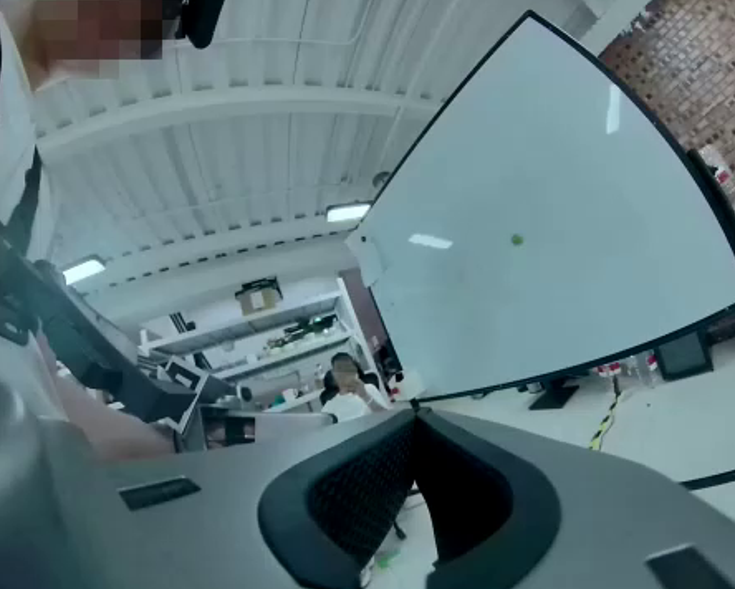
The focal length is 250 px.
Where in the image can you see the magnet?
[517, 242]

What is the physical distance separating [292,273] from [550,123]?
11.172 feet

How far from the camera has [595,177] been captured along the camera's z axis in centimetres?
39.2

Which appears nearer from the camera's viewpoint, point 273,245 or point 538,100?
point 538,100

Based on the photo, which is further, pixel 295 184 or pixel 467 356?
pixel 295 184

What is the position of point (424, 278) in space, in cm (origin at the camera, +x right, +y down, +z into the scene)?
(22.0, -6.1, 95.0)

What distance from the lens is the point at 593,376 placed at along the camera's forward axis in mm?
1846

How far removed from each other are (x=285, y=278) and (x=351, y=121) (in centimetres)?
217.9

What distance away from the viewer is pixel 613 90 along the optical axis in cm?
28.6

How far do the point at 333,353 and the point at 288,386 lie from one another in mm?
1408

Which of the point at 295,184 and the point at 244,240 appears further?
the point at 244,240

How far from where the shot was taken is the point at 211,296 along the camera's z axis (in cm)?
327.4

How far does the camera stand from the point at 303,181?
2.516 metres

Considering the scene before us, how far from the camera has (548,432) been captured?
5.145 feet

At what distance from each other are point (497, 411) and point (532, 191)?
2.794m

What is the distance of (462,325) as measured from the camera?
2.733ft

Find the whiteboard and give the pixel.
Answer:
(553, 257)

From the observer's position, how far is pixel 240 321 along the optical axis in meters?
2.493

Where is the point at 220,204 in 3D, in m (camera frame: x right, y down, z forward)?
(-1.542, -0.899, 2.404)
